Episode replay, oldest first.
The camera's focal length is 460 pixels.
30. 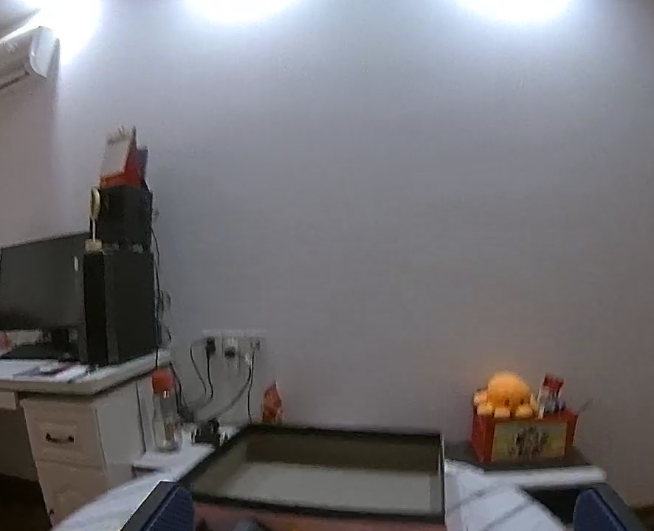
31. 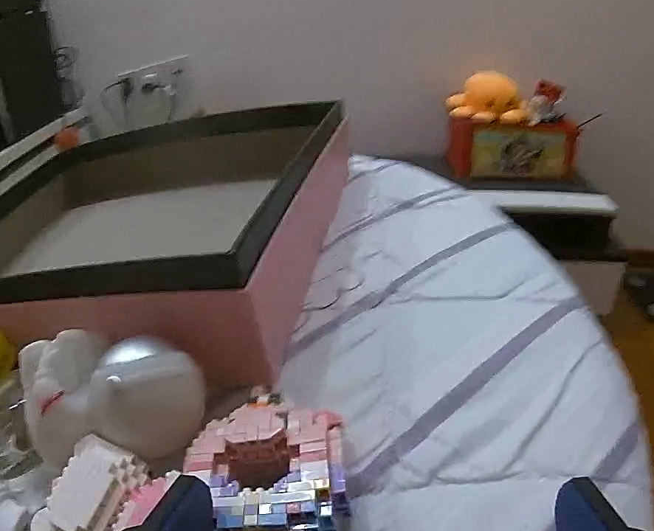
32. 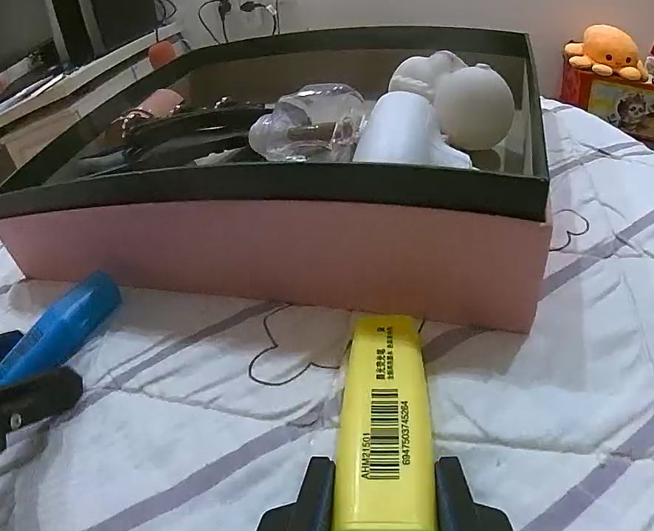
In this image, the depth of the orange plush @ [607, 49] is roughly 0.8 m.
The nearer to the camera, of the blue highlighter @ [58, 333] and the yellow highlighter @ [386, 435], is the yellow highlighter.
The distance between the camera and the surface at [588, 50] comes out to 0.9 m.
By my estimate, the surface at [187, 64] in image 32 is 0.4 m from the camera.
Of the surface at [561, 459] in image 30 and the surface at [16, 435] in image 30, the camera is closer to the surface at [561, 459] in image 30.
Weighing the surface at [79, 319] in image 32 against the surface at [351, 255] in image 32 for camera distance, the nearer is the surface at [351, 255] in image 32.
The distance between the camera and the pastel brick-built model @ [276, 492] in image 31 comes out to 0.1 m.
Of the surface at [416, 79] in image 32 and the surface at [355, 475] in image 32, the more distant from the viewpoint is the surface at [416, 79] in image 32.
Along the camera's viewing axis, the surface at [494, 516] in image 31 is 0.1 m out.
